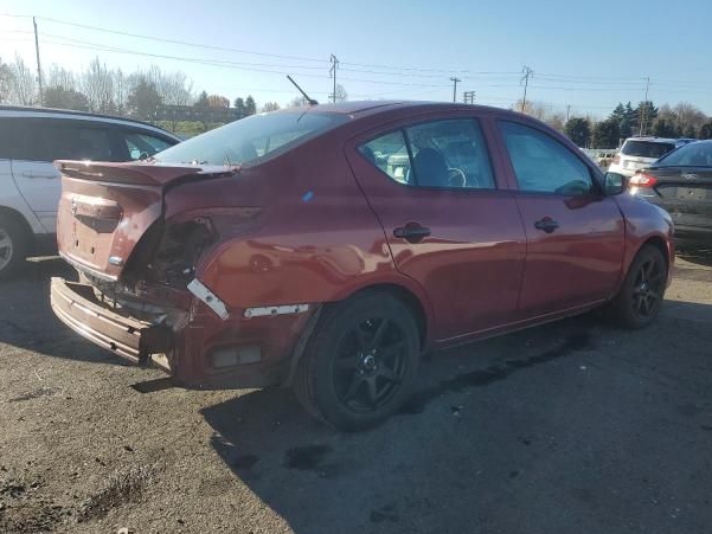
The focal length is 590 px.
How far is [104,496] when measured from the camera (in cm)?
268

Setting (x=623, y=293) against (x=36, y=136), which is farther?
(x=36, y=136)

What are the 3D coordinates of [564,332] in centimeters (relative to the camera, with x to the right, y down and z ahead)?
(181, 57, 513)

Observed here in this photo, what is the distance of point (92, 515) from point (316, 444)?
1.13m

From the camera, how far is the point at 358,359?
10.7ft

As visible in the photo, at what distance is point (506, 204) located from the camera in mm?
3835

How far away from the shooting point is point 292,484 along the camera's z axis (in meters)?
2.83

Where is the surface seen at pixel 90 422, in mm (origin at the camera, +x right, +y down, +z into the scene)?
(-1502, 878, 3346)

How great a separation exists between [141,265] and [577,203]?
3.12 meters

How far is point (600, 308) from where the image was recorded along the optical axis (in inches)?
204

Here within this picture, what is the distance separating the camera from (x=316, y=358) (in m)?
3.02

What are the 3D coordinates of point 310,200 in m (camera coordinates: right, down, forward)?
(-0.23, -0.33, 2.96)

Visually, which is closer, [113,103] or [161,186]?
[161,186]

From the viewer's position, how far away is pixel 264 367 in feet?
9.54

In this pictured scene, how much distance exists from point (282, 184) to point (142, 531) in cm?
166

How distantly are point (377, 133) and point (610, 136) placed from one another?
5267 cm

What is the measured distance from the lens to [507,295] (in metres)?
3.90

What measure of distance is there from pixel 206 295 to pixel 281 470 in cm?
98

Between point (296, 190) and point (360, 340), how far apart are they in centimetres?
90

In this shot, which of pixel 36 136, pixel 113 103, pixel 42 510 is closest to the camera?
pixel 42 510

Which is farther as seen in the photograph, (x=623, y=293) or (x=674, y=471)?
(x=623, y=293)

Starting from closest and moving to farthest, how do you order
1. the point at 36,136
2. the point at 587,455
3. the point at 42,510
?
the point at 42,510 < the point at 587,455 < the point at 36,136

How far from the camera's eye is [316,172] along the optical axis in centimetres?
304
